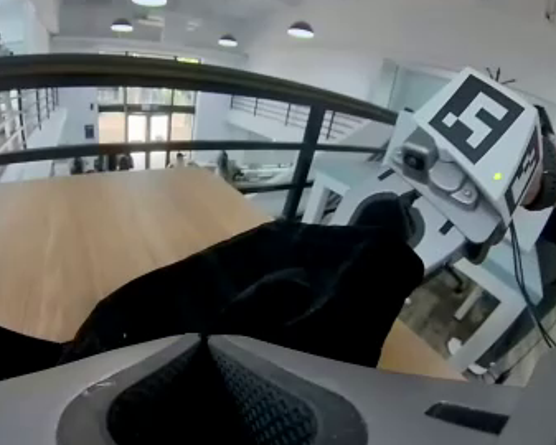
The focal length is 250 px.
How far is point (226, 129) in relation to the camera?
7657mm

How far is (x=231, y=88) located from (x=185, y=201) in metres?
0.432

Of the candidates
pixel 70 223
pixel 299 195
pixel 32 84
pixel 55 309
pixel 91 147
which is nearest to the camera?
pixel 55 309

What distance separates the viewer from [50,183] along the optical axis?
35.6 centimetres

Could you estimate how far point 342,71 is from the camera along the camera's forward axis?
5.579 meters

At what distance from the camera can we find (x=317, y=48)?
5.587 m

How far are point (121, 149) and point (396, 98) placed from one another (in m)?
7.276

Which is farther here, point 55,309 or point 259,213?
point 259,213

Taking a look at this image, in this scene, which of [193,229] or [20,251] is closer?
[20,251]

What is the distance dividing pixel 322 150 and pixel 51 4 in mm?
6016

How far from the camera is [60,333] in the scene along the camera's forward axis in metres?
0.156

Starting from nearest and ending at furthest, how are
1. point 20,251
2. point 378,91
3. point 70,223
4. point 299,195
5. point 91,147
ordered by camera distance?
point 20,251
point 70,223
point 91,147
point 299,195
point 378,91

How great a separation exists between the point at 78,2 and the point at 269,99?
6.678 m

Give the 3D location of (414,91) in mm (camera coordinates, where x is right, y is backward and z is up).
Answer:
(3565, -5802, 3138)

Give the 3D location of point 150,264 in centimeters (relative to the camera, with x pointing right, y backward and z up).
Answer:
(-15.0, -27.2, -5.3)

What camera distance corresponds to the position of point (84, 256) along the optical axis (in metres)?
0.244

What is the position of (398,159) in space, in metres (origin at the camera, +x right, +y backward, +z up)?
(0.101, -0.207, 0.051)

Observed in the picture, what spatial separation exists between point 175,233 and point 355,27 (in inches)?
263.96

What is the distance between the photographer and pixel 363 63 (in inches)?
207.44

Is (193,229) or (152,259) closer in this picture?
(152,259)

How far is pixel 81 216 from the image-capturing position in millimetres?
304

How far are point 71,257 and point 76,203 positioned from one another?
15.6 cm

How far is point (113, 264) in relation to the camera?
25.0 centimetres
